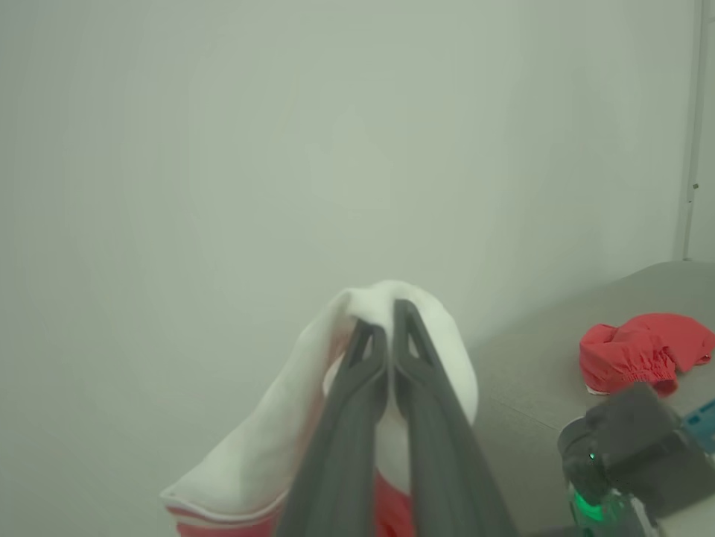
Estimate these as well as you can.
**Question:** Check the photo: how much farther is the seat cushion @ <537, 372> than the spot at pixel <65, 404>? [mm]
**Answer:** 91 mm

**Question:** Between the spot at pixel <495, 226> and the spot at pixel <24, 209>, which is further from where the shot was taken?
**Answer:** the spot at pixel <495, 226>

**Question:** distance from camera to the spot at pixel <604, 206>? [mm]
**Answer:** 955 mm

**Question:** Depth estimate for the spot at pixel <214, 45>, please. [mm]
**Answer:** 532 mm

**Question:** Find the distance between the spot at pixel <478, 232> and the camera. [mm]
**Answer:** 822 mm

